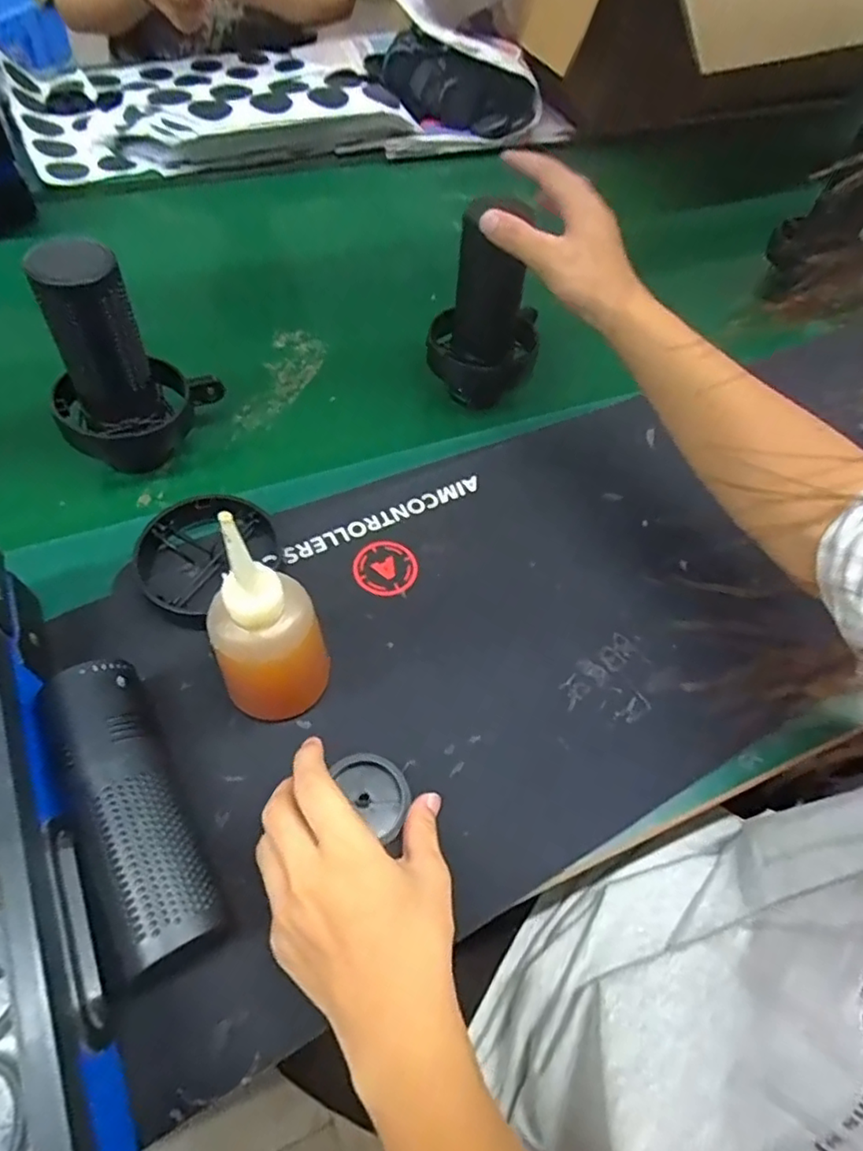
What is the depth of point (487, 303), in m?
0.47
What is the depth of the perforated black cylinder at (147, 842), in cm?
32.8
